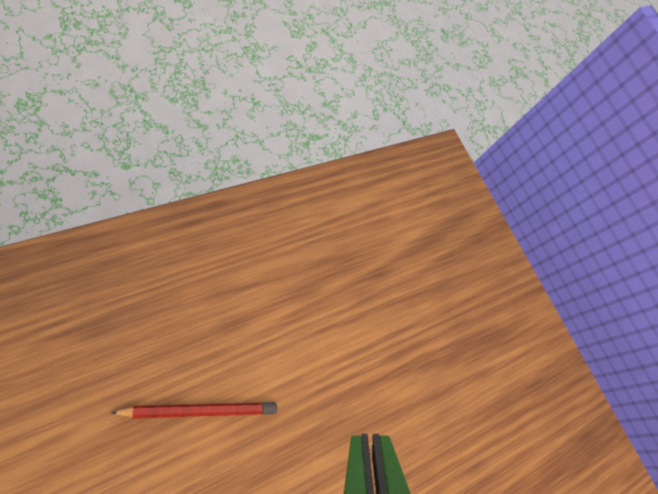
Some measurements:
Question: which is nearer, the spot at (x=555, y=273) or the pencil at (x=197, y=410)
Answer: The pencil at (x=197, y=410)

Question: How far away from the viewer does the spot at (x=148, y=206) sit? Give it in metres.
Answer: Approx. 1.259 meters

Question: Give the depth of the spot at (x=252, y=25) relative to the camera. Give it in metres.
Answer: Approx. 1.569 meters

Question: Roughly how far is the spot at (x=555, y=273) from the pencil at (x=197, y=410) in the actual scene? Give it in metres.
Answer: Approx. 0.528 meters

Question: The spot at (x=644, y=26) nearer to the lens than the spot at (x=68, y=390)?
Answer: Nope

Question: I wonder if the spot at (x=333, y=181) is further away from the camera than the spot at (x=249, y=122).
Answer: Nope

